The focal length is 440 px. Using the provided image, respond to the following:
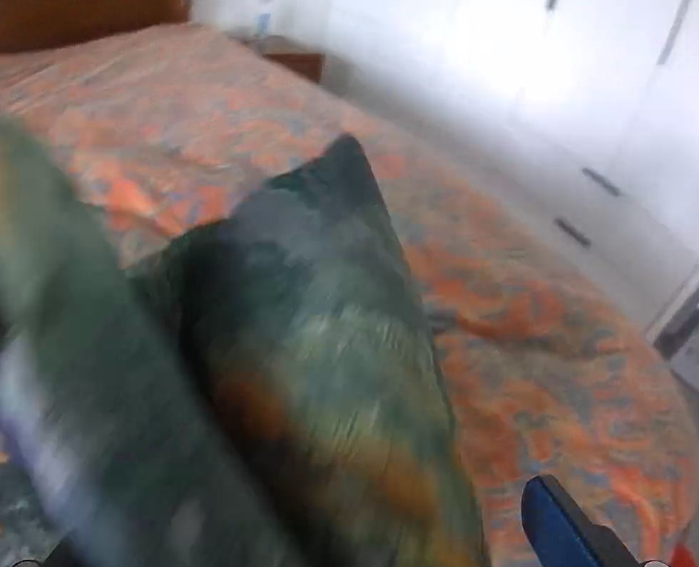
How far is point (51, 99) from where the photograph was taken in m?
0.736

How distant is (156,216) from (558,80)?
1.241 m

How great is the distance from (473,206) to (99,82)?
83.5cm

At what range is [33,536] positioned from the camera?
0.599 feet

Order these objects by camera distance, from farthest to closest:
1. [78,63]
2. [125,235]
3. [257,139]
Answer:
[78,63] → [257,139] → [125,235]

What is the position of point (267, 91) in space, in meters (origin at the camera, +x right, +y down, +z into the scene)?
(-0.157, -0.386, 0.806)

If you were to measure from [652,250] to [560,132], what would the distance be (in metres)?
0.459

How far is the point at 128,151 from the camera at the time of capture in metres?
0.562

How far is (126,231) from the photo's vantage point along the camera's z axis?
45.9cm

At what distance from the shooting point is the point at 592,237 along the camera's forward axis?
49.76 inches

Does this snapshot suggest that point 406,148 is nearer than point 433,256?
No

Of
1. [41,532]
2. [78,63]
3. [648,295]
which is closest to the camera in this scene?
[41,532]

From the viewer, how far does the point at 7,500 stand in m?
0.191

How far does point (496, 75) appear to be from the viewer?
1.325 meters

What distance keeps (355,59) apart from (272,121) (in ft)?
4.270

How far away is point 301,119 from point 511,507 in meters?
0.670

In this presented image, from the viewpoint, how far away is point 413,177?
649mm

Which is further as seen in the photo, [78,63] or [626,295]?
[626,295]

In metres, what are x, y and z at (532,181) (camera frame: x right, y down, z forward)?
(0.615, -0.362, 1.382)

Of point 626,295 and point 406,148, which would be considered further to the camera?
point 626,295

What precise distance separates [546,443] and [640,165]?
112.8 centimetres

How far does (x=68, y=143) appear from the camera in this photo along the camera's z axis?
1.928 ft

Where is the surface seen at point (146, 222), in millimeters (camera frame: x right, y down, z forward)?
(-236, -78, 477)
